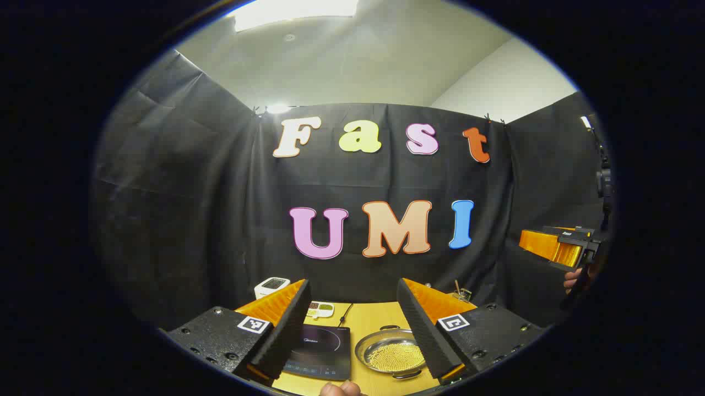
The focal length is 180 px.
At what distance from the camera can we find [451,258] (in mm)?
800

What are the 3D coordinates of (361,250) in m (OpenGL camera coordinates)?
(0.041, -0.268, -0.805)

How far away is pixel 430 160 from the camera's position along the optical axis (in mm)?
831

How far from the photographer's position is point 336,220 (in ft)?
2.688

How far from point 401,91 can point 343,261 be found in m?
2.627

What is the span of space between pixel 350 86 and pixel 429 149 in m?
1.961

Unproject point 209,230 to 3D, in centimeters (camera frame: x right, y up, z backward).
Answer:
(-69.0, -16.3, -62.7)

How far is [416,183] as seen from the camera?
82.2 cm

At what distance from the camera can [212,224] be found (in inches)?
25.72

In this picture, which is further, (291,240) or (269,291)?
(291,240)

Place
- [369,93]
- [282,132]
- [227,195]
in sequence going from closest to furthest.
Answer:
[227,195] < [282,132] < [369,93]

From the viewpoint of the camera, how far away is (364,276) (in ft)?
2.606

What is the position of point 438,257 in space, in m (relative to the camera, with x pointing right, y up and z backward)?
(0.444, -0.334, -0.799)

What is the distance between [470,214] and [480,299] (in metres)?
0.589

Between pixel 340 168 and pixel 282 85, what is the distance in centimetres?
214.5

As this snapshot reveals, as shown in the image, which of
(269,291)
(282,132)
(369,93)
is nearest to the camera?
(269,291)

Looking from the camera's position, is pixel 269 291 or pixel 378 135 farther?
pixel 378 135

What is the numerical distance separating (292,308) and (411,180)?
830mm

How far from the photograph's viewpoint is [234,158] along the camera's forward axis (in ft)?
2.716

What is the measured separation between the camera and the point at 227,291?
2.099ft

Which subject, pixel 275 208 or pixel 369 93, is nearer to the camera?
pixel 275 208

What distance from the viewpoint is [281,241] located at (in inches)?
32.87

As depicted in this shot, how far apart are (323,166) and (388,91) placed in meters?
2.133
